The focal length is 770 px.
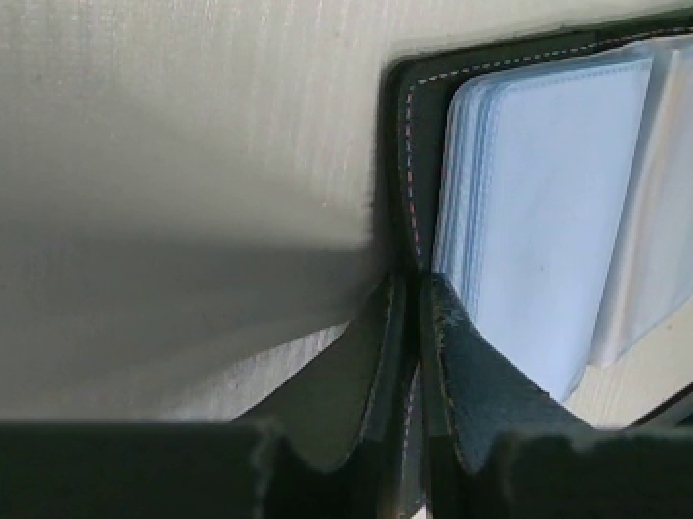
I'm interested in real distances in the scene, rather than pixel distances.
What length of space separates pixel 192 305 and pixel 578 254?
0.325 feet

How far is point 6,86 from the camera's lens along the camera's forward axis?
0.286 feet

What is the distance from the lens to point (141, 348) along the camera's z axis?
0.381 ft

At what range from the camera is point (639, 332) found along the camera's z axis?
0.220 m

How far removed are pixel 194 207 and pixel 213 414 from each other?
0.130 ft

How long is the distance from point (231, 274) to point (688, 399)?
0.274 metres

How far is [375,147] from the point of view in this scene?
131 millimetres

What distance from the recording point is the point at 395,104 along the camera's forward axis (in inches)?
5.01

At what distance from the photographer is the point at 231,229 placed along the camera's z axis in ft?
0.386

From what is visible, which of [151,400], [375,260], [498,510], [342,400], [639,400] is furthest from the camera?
[639,400]

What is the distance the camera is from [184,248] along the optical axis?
0.372 feet

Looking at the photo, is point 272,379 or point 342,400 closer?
point 342,400

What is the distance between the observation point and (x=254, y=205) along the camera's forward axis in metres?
0.118

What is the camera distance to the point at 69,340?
0.108 m

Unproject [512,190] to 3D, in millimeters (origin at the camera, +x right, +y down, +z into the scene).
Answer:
(32, -13, 147)

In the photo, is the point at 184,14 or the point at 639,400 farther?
the point at 639,400

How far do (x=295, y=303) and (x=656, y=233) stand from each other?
0.378 ft

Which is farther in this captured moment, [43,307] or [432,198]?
[432,198]

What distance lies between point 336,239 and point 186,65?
0.145ft

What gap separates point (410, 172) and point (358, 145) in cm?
1.2

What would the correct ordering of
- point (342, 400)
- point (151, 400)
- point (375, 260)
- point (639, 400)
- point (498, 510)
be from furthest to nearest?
1. point (639, 400)
2. point (375, 260)
3. point (151, 400)
4. point (342, 400)
5. point (498, 510)

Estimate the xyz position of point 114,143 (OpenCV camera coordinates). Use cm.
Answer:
(-3.0, -1.5, 9.9)

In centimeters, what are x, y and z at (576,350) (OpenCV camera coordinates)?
(6.1, 2.4, 20.1)
